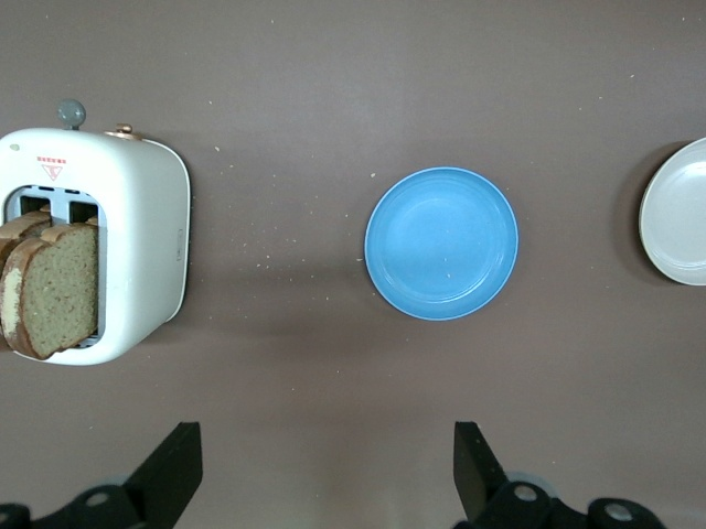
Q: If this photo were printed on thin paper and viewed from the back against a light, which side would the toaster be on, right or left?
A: right
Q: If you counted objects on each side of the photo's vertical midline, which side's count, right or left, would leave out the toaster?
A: right
